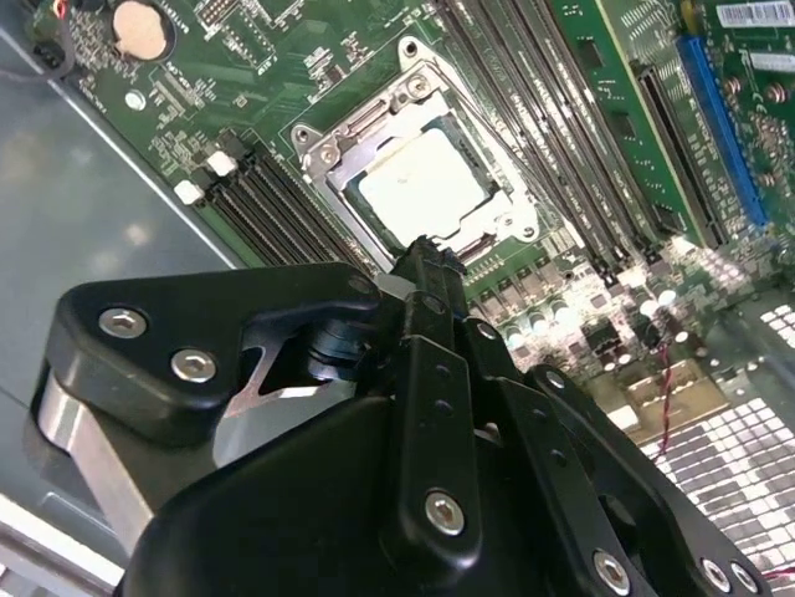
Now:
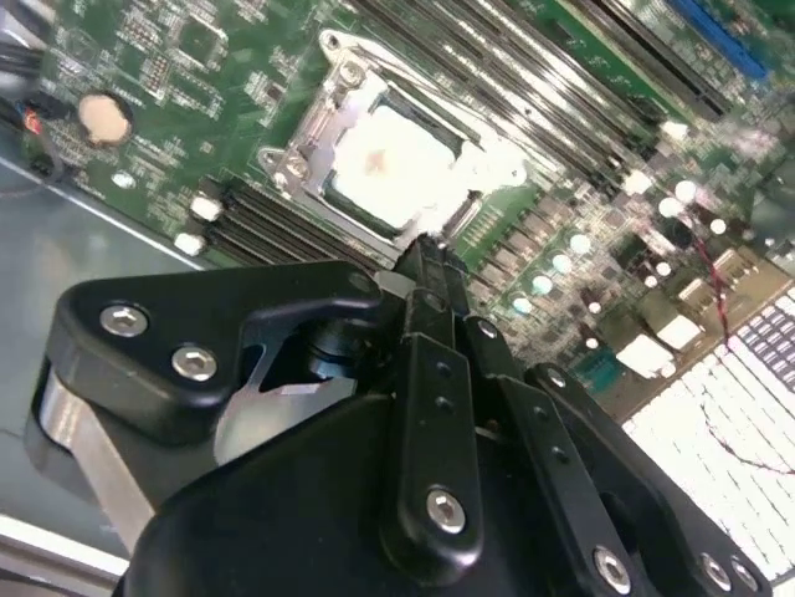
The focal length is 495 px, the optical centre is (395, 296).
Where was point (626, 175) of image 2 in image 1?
[627, 270]
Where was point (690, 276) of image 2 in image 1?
[641, 371]
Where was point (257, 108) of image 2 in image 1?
[310, 83]
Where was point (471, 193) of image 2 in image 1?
[485, 235]
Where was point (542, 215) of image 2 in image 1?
[539, 279]
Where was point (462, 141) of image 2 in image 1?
[497, 188]
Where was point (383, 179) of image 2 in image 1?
[407, 194]
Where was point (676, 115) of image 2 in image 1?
[693, 234]
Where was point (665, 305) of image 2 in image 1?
[614, 390]
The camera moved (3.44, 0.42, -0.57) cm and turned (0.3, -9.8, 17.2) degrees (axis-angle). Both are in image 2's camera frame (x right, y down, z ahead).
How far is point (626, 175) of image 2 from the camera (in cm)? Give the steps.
Match in image 1: (627, 270)
Lens distortion: small
With the camera's turn undone = (627, 270) rotated by (-0.3, 9.8, -17.2) degrees = (718, 182)
Shift in x = 718 - 626 = 92 px
Pixels from centre = 718 - 395 = 323 px
Depth = (focal length * move right - pixels from centre * move ahead) / shift = (495 * 3.44 - 323 * (-0.57)) / 92 = (1702.8 - (-184.11)) / 92 = 1886.91 / 92 = 20.5 cm
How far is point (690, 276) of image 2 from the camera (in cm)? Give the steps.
Match in image 1: (641, 371)
Lens distortion: small
With the camera's turn undone = (641, 371) rotated by (-0.3, 9.8, -17.2) degrees = (770, 284)
Shift in x = 770 - 690 = 80 px
Pixels from centre = 770 - 395 = 375 px
Depth = (focal length * move right - pixels from centre * move ahead) / shift = (495 * 3.44 - 375 * (-0.57)) / 80 = (1702.8 - (-213.75)) / 80 = 1916.55 / 80 = 24.0 cm
